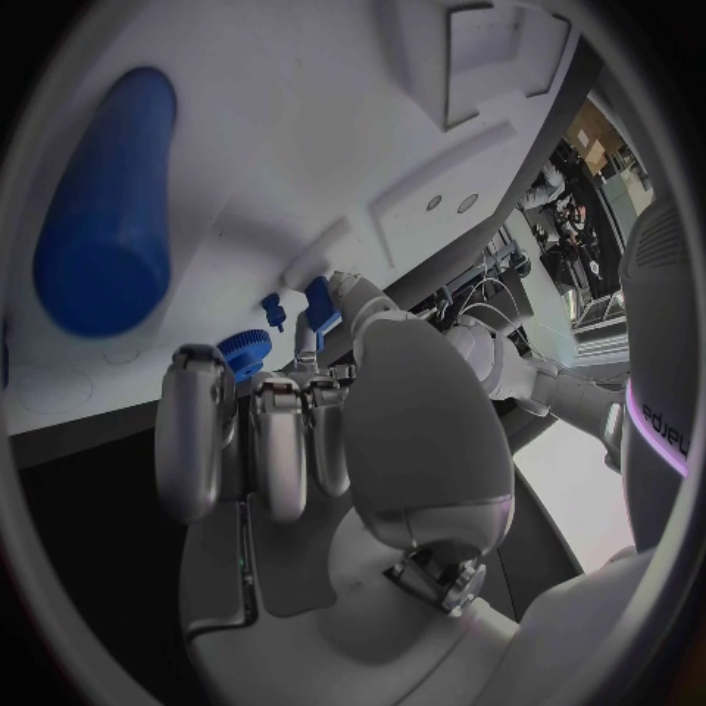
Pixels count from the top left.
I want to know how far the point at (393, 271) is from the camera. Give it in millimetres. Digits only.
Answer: 221
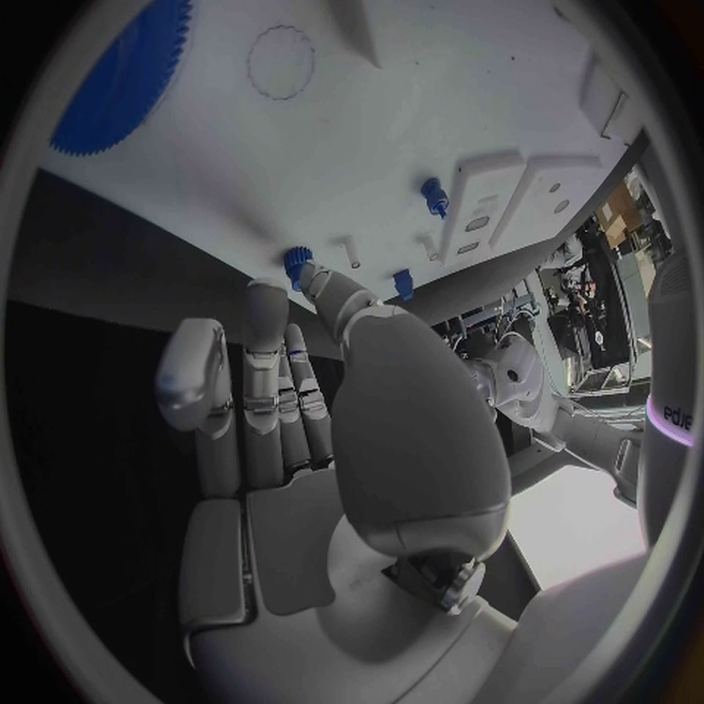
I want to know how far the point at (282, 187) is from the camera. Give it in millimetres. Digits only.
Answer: 82
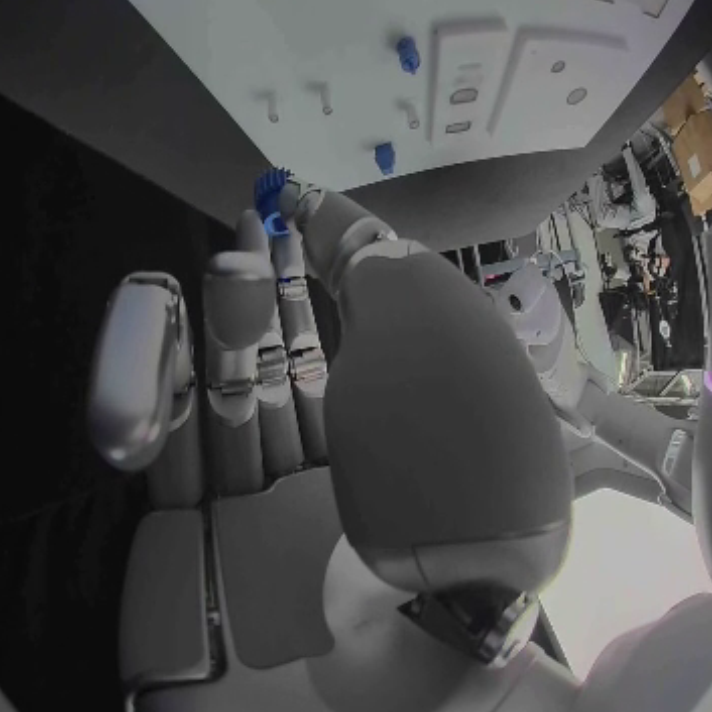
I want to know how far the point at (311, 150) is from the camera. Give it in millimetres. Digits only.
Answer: 225
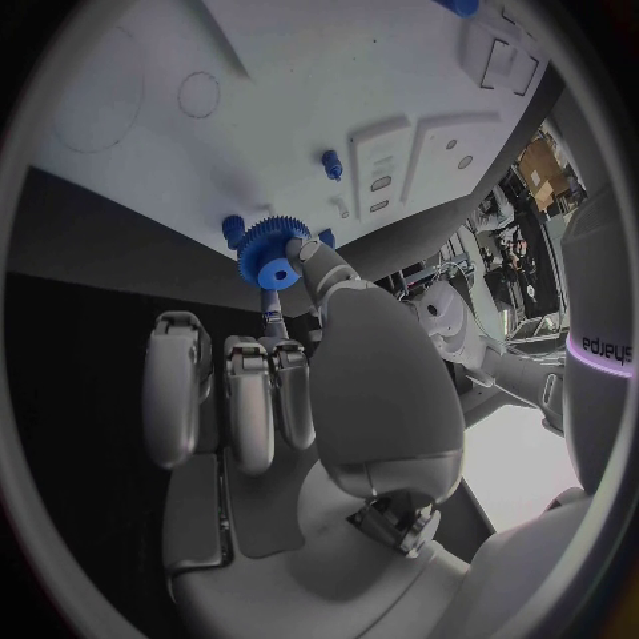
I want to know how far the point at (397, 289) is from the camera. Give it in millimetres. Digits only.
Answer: 1471
